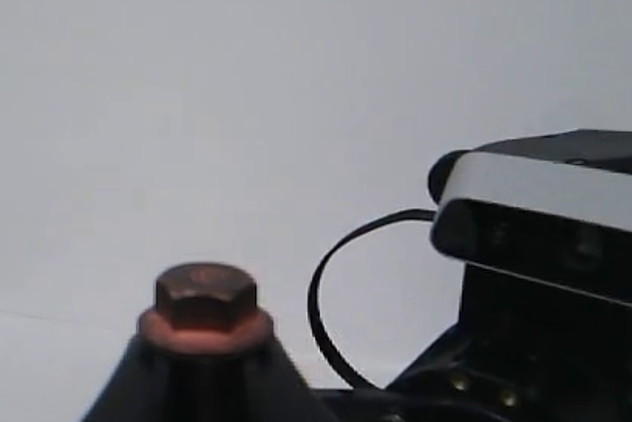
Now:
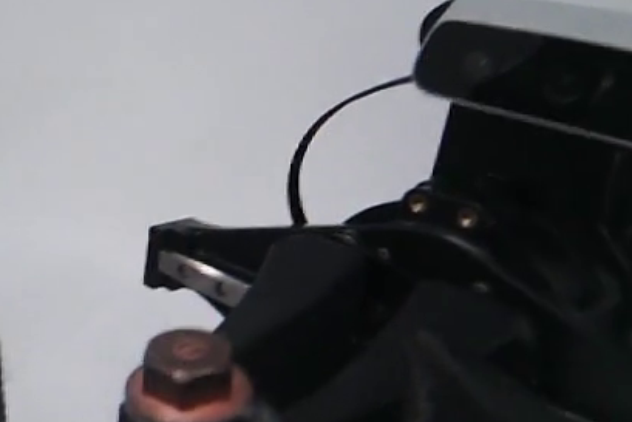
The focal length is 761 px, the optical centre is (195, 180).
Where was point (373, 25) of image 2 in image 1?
[384, 102]
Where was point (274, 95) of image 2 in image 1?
[297, 177]
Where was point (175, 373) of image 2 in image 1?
moved
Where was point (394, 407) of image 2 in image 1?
moved
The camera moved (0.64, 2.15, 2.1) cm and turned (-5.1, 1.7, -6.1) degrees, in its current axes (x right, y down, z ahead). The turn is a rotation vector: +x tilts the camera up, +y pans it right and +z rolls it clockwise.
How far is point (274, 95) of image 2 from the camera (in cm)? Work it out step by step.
Same point in image 1: (297, 177)
Lens distortion: small
Corrected for the turn = (297, 177) rotated by (5.1, -1.7, 6.1) degrees = (278, 119)
Shift in y = 119 - 95 = 24 px
Pixels from centre = 119 - 180 = -61 px
Depth = (focal length * move down - pixels from centre * move ahead) / shift = (761 * 2.15 - (-61) * 2.1) / 24 = (1636.15 - (-128.1)) / 24 = 1764.25 / 24 = 73.5 cm
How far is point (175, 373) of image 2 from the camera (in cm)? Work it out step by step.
Same point in image 1: it moved, so can't triangulate
Depth: about 12.0 cm
